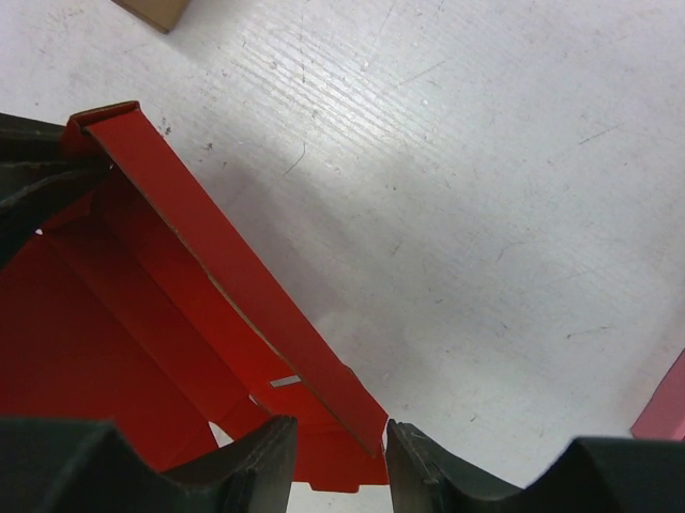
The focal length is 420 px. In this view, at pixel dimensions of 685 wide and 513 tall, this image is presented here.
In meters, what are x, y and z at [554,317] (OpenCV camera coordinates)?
(0.109, 0.032, 0.213)

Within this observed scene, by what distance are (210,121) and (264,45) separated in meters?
0.044

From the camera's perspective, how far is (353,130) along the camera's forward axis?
7.92 inches

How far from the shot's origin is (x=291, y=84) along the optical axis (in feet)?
0.652

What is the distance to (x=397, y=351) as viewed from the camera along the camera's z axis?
223mm

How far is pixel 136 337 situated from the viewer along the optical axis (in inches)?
7.56

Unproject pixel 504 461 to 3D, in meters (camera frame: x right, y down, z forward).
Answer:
(0.092, 0.115, 0.233)

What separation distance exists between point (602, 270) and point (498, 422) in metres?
0.097

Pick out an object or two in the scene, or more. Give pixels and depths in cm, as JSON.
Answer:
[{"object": "raised red wall", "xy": [214, 246], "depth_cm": 14.6}]

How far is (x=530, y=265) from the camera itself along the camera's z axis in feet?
0.684

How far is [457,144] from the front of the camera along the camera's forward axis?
7.83 inches

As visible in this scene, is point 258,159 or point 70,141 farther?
point 258,159

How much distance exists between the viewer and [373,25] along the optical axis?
0.625ft

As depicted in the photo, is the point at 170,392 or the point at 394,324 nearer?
the point at 170,392

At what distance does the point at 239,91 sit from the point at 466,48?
0.352 feet

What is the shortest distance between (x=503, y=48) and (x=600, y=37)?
0.042 meters

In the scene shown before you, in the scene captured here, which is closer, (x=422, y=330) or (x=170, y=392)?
(x=170, y=392)

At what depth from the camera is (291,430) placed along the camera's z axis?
11.2 centimetres
